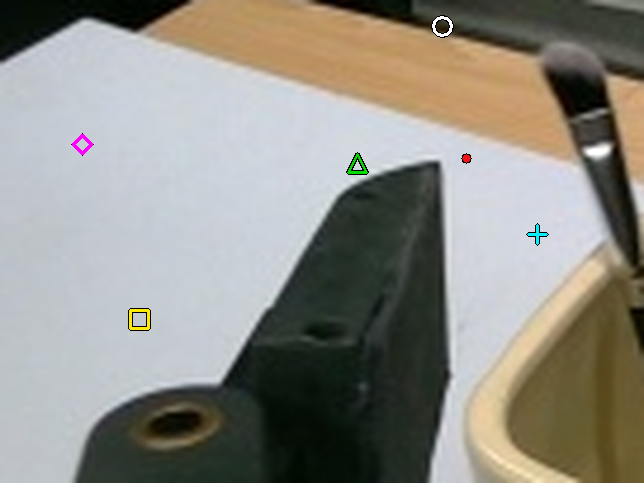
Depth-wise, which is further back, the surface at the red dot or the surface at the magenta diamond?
the surface at the magenta diamond
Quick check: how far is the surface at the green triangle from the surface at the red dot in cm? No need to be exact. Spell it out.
five centimetres
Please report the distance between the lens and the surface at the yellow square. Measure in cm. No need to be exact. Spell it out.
forty centimetres
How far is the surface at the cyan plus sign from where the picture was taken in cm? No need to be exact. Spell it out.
thirty-eight centimetres
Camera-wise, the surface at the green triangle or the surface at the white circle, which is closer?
the surface at the green triangle
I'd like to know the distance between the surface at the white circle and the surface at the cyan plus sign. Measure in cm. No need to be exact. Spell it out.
one hundred forty-four centimetres
